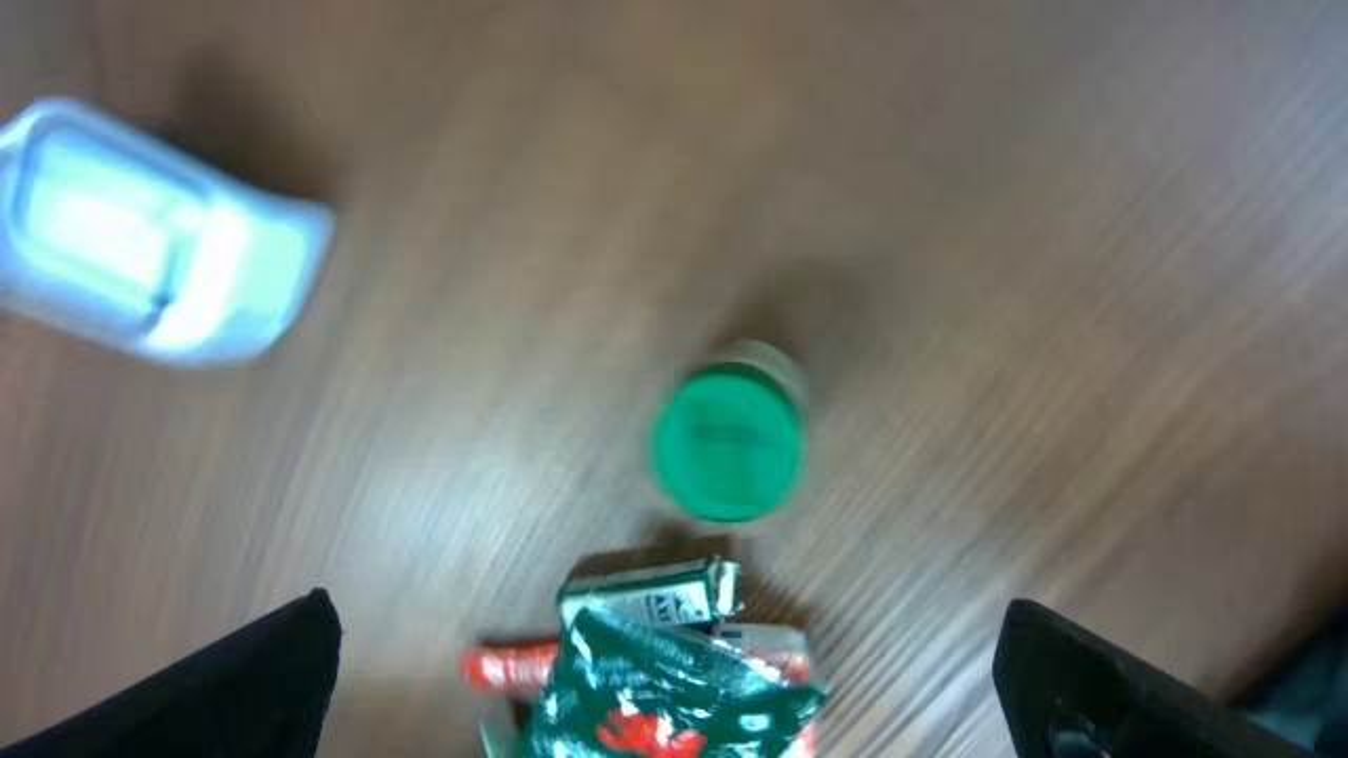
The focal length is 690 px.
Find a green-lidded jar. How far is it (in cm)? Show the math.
Position in the image: (731, 434)
Edges: (656, 431), (805, 431)
Apparent size = 805 − 656 = 149 px
Real size ≈ 6.1 cm
Depth = focal length × real size / apparent size = 690 × 6.1 / 149 = 28.2 cm
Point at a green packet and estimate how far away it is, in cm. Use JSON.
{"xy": [658, 693], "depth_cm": 36.4}
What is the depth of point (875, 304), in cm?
33.7
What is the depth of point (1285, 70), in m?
0.281
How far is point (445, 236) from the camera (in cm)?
37.7
